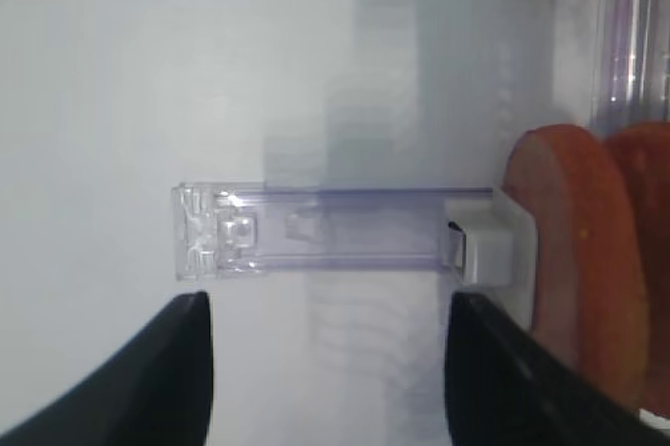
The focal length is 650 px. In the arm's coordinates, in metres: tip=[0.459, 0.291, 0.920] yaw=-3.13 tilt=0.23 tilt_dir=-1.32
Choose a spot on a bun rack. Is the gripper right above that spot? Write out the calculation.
Bun rack: at (323, 229)
Where the gripper would land: (342, 183)
Gap right in the image ≈ -0.008 m
Gap up in the image ≈ -0.018 m
Image right, in the arm's axes = (cos(yaw), sin(yaw)) = (cos(-3.13), sin(-3.13)) = (-1.000, -0.012)
Image up, in the arm's axes = (-sin(yaw), cos(yaw)) = (0.012, -1.000)
Move = gap right · image right + gap up · image up = -0.008 · (-1.000, -0.012) + (-0.018) · (0.012, -1.000) = (0.008, 0.018) m
New position = tip + move = (0.459, 0.291) + (0.008, 0.018) = (0.467, 0.309) m
Distance to move = √(0.008² + 0.018²) = 0.01970 m
Lined up (within 0.02 m)? 0.01970 < 0.02, so yes
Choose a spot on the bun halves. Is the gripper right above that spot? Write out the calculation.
Bun halves: at (621, 276)
Where the gripper would land: (342, 183)
Gap right in the image ≈ 0.071 m
Gap up in the image ≈ -0.005 m
Image right, in the arm's axes = (cos(yaw), sin(yaw)) = (cos(-3.13), sin(-3.13)) = (-1.000, -0.012)
Image up, in the arm's axes = (-sin(yaw), cos(yaw)) = (0.012, -1.000)
Move = gap right · image right + gap up · image up = 0.071 · (-1.000, -0.012) + (-0.005) · (0.012, -1.000) = (-0.071, 0.004) m
New position = tip + move = (0.459, 0.291) + (-0.071, 0.004) = (0.388, 0.295) m
Distance to move = √((-0.071)² + 0.004²) = 0.071 m
Lined up (within 0.02 m)? 0.071 ≥ 0.02, so no
